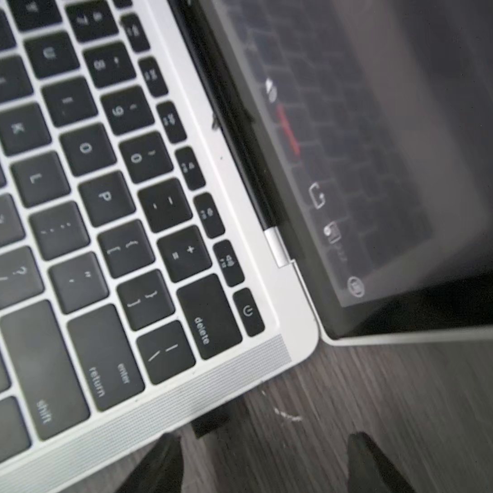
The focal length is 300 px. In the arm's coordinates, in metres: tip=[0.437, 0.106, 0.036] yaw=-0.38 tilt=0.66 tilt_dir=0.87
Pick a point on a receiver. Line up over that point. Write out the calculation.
Receiver: at (219, 416)
Going straight down, the gripper lands at: (258, 424)
Gap right in the picture ≈ -0.014 m
Gap up in the picture ≈ 0.004 m
Picture right, in the arm's axes = (cos(yaw), sin(yaw)) = (cos(-0.38), sin(-0.38)) = (0.929, -0.371)
Picture up, in the arm's axes = (-sin(yaw), cos(yaw)) = (0.371, 0.929)
Move = gap right × picture right + gap up × picture up = -0.014 × (0.929, -0.371) + 0.004 × (0.371, 0.929) = (-0.012, 0.009) m
New position = tip + move = (0.437, 0.106) + (-0.012, 0.009) = (0.425, 0.115) m
Distance to move = √((-0.012)² + 0.009²) = 0.015 m
Already lined up (within 0.02 m)? 0.015 < 0.02, so yes
